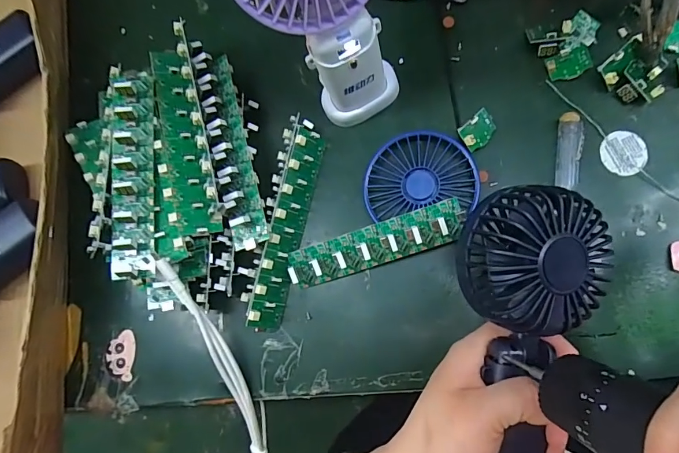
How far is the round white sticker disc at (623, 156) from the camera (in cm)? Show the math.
Edges: (599, 153), (648, 153)
Actual size ≈ 3.7 cm
Apparent size = 648 - 599 = 49 px
Focal length ≈ 410 px
Distance from the camera = focal length × actual size / apparent size = 410 × 3.7 / 49 = 31.0 cm
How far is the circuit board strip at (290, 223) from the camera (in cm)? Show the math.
Edges: (307, 118), (261, 331)
Actual size ≈ 16.9 cm
Apparent size = √((307 - 261)² + (331 - 118)²) = 218 px
Distance from the camera = focal length × actual size / apparent size = 410 × 16.9 / 218 = 31.8 cm
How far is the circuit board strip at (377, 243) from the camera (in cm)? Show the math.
Edges: (288, 274), (466, 215)
Actual size ≈ 14.2 cm
Apparent size = √((466 - 288)² + (274 - 215)²) = 188 px
Distance from the camera = focal length × actual size / apparent size = 410 × 14.2 / 188 = 31.0 cm
